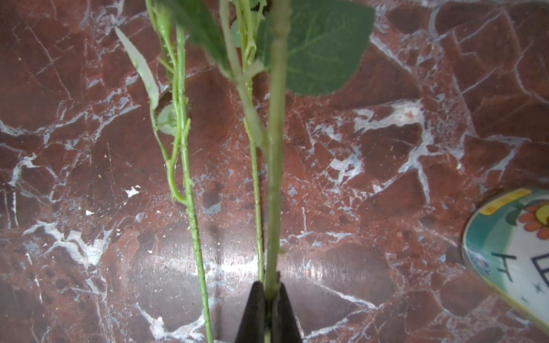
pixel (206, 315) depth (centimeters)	19.3
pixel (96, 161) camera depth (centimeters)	18.5
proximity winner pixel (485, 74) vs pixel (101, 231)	pixel (485, 74)
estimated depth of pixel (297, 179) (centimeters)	17.7
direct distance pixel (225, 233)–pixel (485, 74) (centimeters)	23.1
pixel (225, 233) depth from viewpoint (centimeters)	18.7
